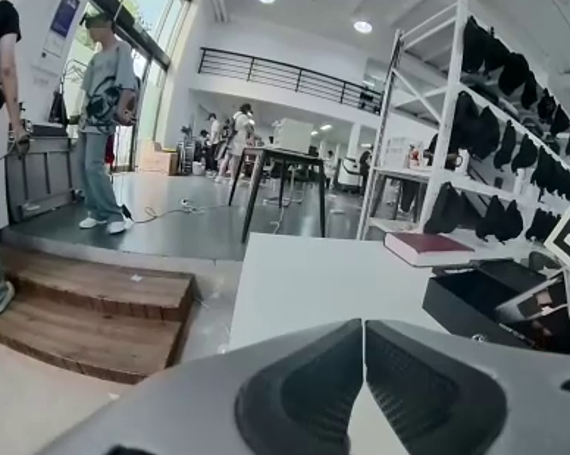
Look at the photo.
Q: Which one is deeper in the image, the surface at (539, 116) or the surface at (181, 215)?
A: The surface at (181, 215)
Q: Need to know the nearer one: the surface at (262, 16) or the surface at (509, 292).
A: The surface at (509, 292)
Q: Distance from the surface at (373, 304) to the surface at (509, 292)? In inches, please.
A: Roughly 8.9 in
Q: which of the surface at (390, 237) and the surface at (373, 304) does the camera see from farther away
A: The surface at (390, 237)
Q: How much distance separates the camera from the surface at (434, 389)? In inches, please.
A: Roughly 2.1 in
